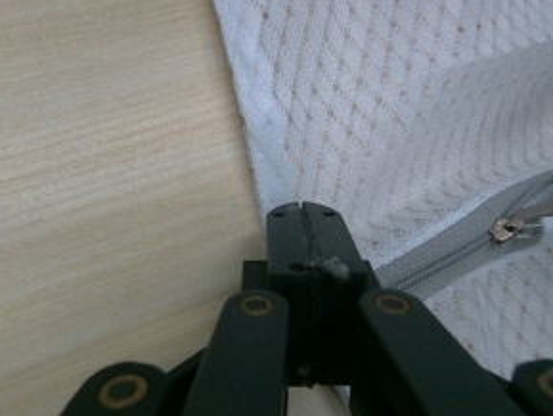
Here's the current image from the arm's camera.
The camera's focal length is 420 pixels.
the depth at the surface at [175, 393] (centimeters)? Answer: 6.0 cm
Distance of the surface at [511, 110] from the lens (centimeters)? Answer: 15.0 cm
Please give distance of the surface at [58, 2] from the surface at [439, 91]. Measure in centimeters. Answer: 11.8 cm
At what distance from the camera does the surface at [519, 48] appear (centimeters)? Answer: 15.1 cm
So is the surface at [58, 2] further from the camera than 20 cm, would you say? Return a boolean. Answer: False
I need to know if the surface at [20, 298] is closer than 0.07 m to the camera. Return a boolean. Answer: False
